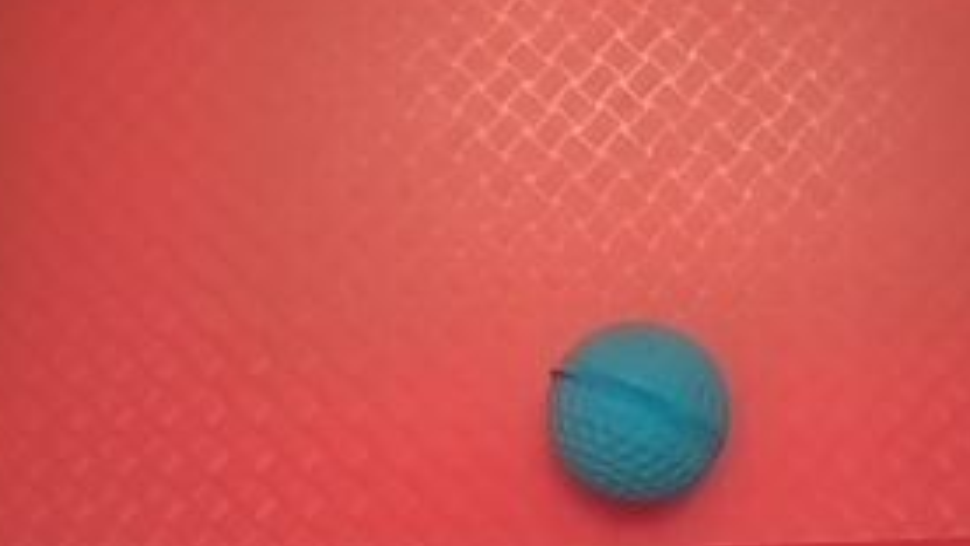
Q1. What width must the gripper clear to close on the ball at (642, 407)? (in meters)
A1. 0.042 meters

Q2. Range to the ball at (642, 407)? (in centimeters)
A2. 27.1 centimeters

